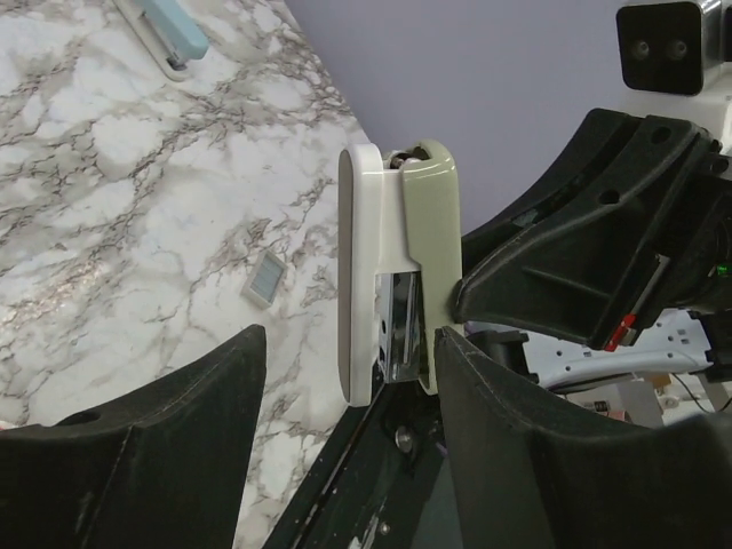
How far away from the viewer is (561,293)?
0.636 feet

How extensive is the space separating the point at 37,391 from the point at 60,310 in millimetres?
55

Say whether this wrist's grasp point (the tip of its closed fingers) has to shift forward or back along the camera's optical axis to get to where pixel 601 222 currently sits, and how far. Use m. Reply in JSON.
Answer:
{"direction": "forward", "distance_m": 0.037}

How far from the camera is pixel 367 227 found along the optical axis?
14.9 cm

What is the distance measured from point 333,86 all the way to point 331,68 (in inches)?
2.24

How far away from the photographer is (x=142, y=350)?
33.7 cm

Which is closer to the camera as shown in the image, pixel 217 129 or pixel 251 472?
pixel 251 472

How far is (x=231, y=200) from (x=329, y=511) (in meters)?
0.32

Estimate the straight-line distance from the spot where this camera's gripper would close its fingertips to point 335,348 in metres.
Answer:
0.35

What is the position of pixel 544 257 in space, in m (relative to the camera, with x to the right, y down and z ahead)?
(0.072, -0.009, 0.183)

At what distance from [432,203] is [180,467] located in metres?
0.11

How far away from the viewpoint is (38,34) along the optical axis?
1.171 ft

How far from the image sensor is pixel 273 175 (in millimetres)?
515

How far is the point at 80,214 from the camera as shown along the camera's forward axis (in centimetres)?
33.6

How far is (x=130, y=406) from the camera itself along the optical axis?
0.08 m

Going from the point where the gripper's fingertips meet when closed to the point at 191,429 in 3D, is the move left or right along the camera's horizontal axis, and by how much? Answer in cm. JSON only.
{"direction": "left", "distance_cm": 2.8}

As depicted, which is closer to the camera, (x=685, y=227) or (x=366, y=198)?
(x=366, y=198)

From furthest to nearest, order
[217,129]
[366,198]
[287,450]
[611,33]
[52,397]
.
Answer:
[611,33] > [217,129] > [287,450] > [52,397] > [366,198]

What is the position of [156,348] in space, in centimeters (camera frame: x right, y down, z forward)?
(-16.5, 5.3, 34.6)

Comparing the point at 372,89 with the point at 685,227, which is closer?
the point at 685,227

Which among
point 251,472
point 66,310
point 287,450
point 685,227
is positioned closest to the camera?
point 685,227

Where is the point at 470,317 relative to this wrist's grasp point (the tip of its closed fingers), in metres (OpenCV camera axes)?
(0.045, -0.005, 0.021)

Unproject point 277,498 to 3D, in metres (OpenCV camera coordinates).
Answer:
(-0.079, 0.187, 0.382)

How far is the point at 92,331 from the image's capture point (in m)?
0.32

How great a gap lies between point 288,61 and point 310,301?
353 mm

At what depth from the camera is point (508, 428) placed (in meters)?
0.07

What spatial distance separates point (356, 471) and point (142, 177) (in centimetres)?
34.7
